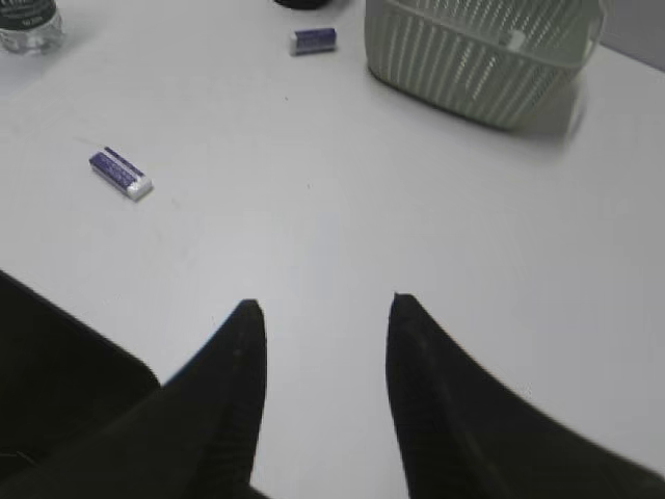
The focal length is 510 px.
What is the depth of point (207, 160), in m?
0.437
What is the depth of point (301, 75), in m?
0.509
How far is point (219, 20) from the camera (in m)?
0.536
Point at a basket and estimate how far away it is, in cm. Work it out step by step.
Position in the image: (467, 57)
Opposite edges: (368, 68), (583, 68)
Size in the image = 583 − 368 = 215 px
Real size ≈ 19.4 cm
Depth = focal length × real size ÷ size in the image = 510 × 19.4 ÷ 215 = 46.0 cm
